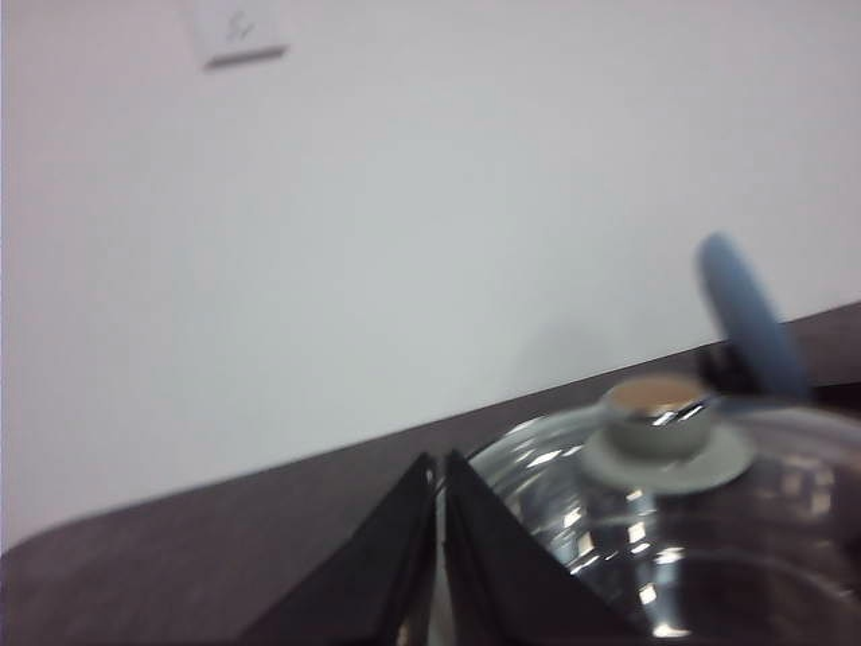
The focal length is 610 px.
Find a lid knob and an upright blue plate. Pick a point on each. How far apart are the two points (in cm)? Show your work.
Lid knob: pixel (658, 409), depth ≈ 26.1 cm
Upright blue plate: pixel (747, 316), depth ≈ 49.6 cm
Offset across the image ≈ 15.7 cm
Depth offset = 49.6 - 26.1 = 23.5 cm
Distance = √(offset across the image² + depth offset²) = √(15.7² + 23.5²) = 28.3 cm
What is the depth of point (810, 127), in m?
0.858
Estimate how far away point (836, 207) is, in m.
0.886
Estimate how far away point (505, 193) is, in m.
0.776
